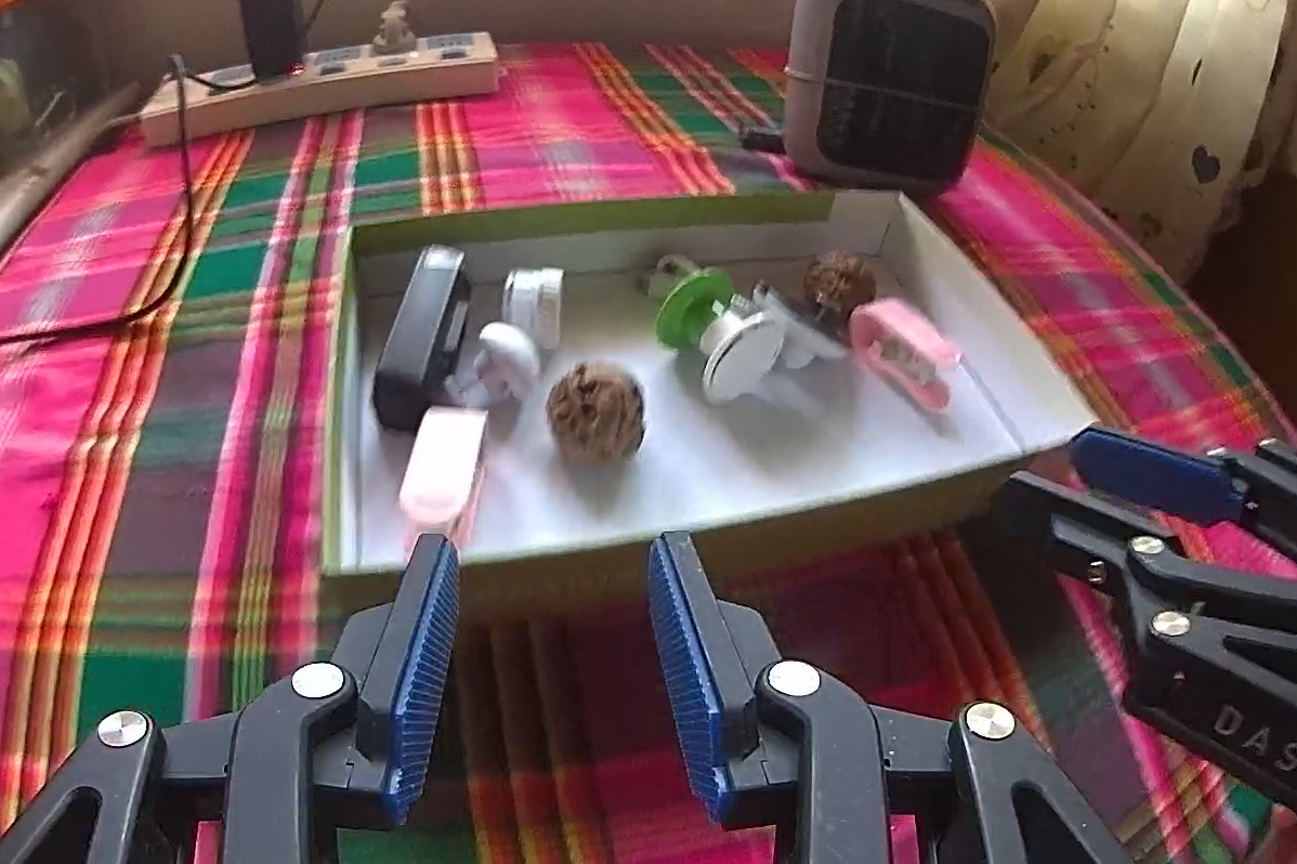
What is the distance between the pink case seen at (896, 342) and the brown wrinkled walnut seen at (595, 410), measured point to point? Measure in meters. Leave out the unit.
0.119

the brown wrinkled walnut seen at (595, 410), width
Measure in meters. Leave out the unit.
0.028

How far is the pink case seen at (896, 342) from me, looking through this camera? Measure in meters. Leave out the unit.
0.220

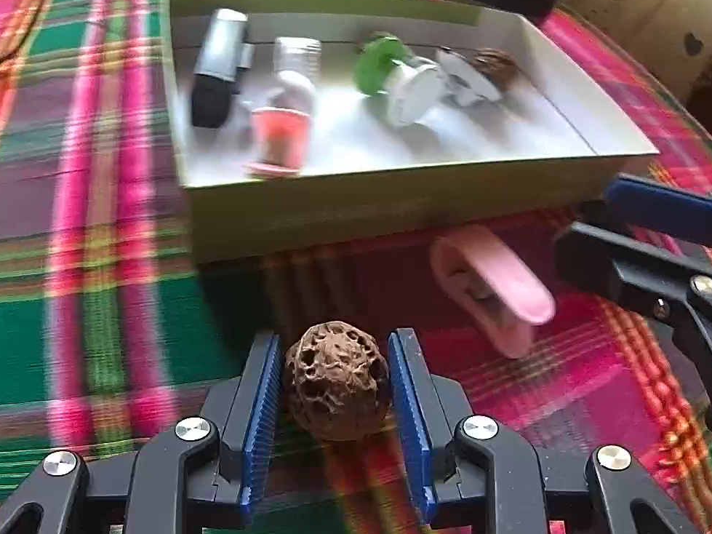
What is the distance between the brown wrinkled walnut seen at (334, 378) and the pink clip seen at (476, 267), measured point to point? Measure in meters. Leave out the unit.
0.065

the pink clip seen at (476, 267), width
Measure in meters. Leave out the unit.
0.026

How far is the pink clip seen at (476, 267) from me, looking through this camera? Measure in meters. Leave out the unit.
0.142

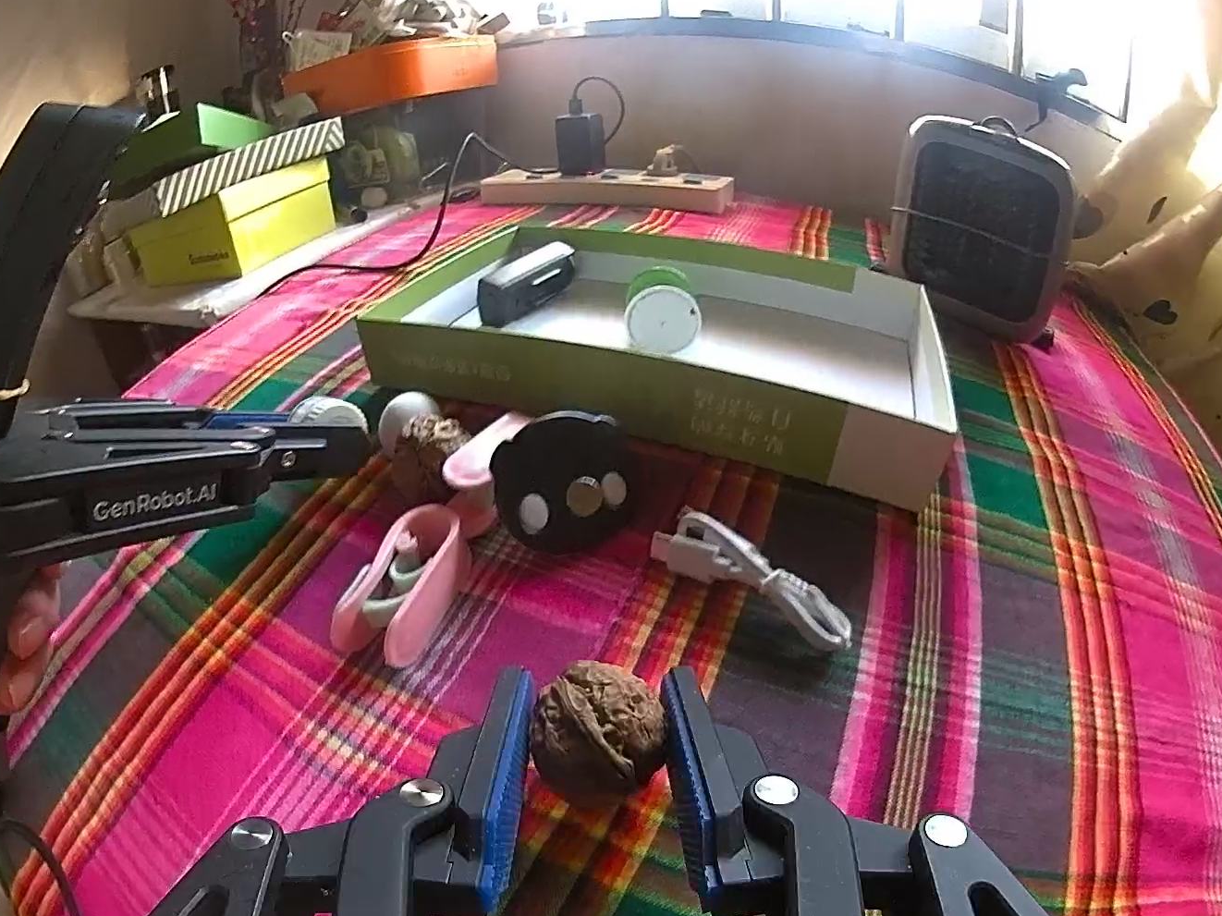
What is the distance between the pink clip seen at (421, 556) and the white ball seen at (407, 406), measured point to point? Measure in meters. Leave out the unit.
0.064

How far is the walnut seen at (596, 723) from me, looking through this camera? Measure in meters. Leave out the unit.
0.104

